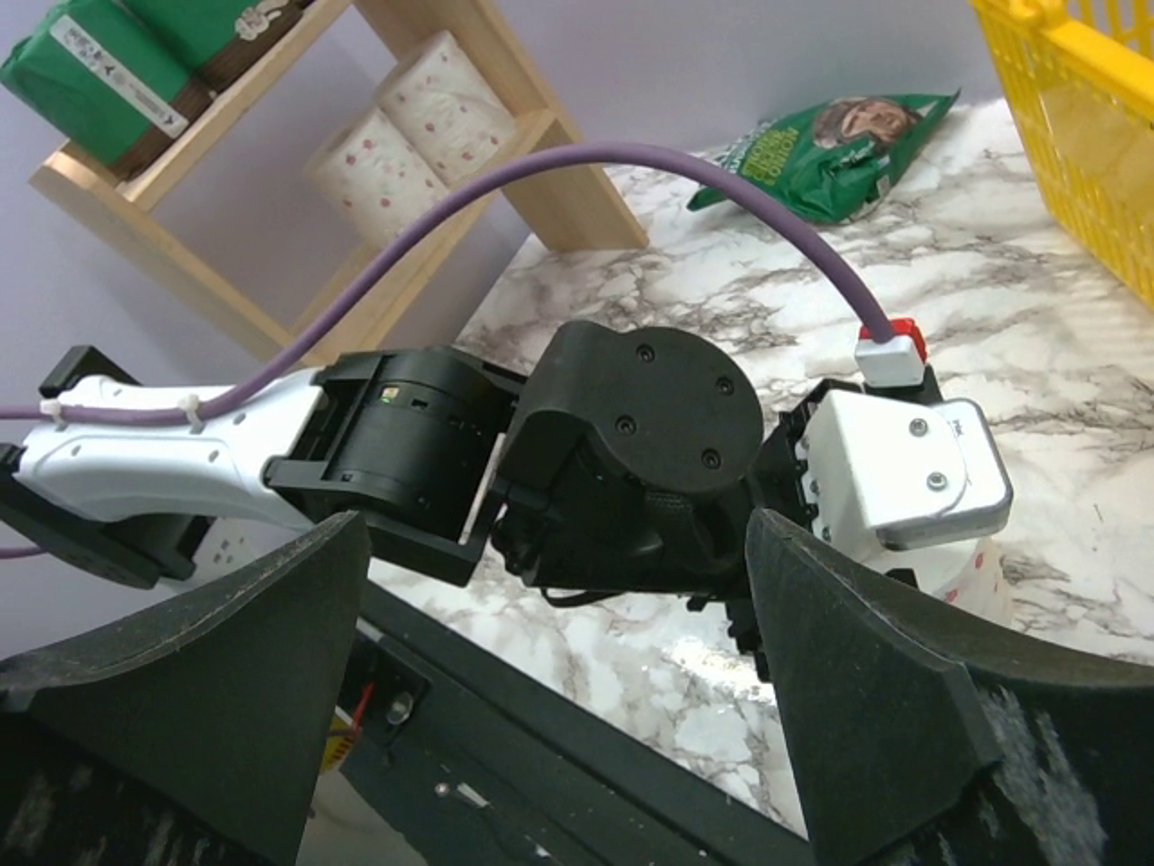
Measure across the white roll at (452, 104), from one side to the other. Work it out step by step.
Real span ≈ 10.0 cm
Edges: (411, 140), (482, 79)
Span in pixels = √((482 - 411)² + (140 - 79)²) = 94 px
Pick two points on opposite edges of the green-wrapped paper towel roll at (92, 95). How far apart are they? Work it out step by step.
Real span ≈ 10.7 cm
Edges: (60, 129), (149, 37)
Span in pixels = √((149 - 60)² + (129 - 37)²) = 128 px
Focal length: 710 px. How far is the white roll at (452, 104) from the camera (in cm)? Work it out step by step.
Depth = focal length · real span / span in pixels = 710 · 10.0 / 94 = 75.5 cm
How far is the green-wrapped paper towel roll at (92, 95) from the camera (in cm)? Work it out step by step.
Depth = focal length · real span / span in pixels = 710 · 10.7 / 128 = 59.4 cm
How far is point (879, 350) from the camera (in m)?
0.233
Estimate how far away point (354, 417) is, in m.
0.268
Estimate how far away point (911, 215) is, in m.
0.678
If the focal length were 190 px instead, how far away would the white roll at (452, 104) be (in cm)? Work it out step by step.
Depth = focal length · real span / span in pixels = 190 · 10.0 / 94 = 20.2 cm
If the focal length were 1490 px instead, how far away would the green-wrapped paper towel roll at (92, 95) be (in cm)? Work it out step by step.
Depth = focal length · real span / span in pixels = 1490 · 10.7 / 128 = 124.6 cm
